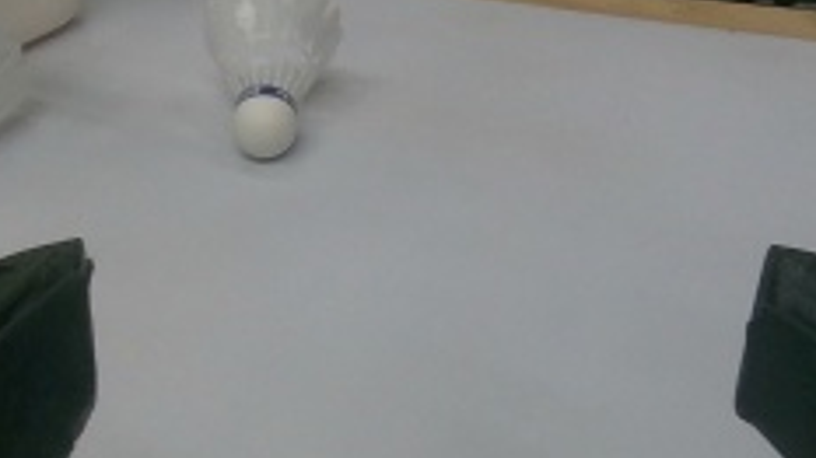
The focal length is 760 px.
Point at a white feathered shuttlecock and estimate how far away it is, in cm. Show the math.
Pixel: (271, 15)
Edge pixels: (208, 34), (313, 82)
Apparent size = sqrt((313 - 208)^2 + (82 - 34)^2) = 115 px
Real size: about 5.2 cm
Distance from the camera = focal length * real size / apparent size = 760 * 5.2 / 115 = 34.4 cm
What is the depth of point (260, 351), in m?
0.23
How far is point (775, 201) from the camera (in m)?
0.27
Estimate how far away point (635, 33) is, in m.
0.39
